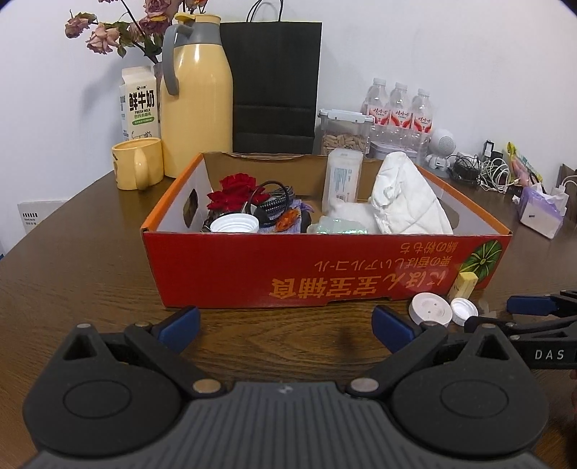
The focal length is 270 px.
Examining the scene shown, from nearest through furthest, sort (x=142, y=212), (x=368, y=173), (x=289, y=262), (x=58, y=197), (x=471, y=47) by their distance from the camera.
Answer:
(x=289, y=262) → (x=142, y=212) → (x=368, y=173) → (x=471, y=47) → (x=58, y=197)

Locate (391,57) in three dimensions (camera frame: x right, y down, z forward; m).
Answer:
(0.269, -0.473, 0.537)

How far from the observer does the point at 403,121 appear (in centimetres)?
58.3

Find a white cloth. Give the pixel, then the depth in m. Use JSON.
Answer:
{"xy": [408, 198], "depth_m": 0.248}

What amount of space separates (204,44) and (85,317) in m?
0.443

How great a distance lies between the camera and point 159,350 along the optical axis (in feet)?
0.242

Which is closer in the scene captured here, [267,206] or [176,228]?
[176,228]

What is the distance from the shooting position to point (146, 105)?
1.511 feet

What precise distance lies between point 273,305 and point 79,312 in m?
0.173

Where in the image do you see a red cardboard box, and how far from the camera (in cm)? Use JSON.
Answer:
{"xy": [325, 267], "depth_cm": 18.6}

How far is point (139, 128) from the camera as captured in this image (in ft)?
1.550

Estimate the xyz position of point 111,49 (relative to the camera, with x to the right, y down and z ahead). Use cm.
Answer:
(-36.9, -40.5, 36.7)

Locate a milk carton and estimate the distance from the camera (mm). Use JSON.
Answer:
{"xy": [141, 105], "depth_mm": 451}

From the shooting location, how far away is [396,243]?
18.0 cm

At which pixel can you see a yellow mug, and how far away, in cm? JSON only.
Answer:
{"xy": [137, 162], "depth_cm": 36.0}

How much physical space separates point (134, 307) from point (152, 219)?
3.18 inches

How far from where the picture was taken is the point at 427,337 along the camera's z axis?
8.1cm

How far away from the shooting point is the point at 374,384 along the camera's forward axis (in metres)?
0.060

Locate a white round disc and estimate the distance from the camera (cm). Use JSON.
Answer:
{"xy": [431, 309], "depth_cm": 20.0}

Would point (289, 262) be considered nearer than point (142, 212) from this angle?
Yes

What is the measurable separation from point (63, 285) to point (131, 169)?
0.251 m

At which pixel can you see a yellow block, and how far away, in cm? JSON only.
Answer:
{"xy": [463, 283], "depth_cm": 20.3}

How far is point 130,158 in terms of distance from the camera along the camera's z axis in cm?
37.5
